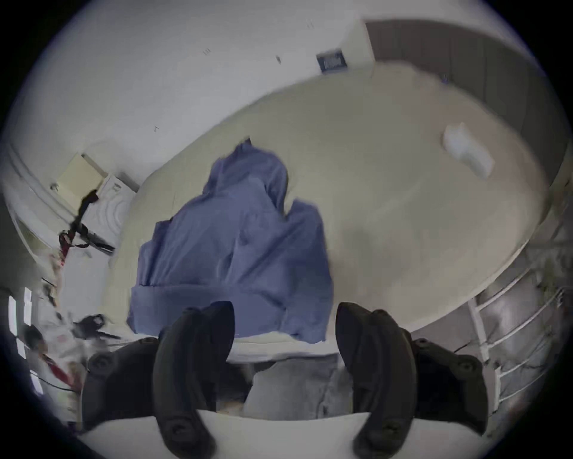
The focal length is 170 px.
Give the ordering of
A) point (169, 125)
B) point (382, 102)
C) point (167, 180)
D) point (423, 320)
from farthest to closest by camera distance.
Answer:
point (169, 125), point (167, 180), point (382, 102), point (423, 320)

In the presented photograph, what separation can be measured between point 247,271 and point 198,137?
121.1cm

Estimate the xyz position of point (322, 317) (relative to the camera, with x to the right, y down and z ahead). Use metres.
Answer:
(0.051, 0.125, 0.220)

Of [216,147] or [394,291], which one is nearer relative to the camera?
[394,291]

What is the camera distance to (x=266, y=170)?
384mm

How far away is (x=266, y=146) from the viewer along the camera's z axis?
479 millimetres

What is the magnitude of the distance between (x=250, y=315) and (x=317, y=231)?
0.177 meters

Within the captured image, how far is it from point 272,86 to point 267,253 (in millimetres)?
1080

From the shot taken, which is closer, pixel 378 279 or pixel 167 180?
pixel 378 279

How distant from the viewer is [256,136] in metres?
0.547

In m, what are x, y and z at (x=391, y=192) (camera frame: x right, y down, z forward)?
(0.188, -0.068, 0.263)

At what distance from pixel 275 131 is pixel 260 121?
18.7 cm

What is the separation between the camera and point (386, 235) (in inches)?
9.33

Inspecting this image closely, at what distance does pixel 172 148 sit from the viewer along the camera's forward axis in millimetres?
1034

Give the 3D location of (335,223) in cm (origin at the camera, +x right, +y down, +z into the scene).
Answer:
(8.4, -1.0, 28.0)

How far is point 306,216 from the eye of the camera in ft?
0.980

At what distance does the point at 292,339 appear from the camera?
23.0 centimetres

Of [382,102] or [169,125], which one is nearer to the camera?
[382,102]

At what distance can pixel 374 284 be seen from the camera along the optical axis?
0.215 m

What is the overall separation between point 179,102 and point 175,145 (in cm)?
35.2

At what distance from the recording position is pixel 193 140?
3.387 feet

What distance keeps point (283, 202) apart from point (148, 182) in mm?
1362

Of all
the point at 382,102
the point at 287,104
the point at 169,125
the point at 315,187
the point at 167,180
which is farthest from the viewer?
the point at 169,125
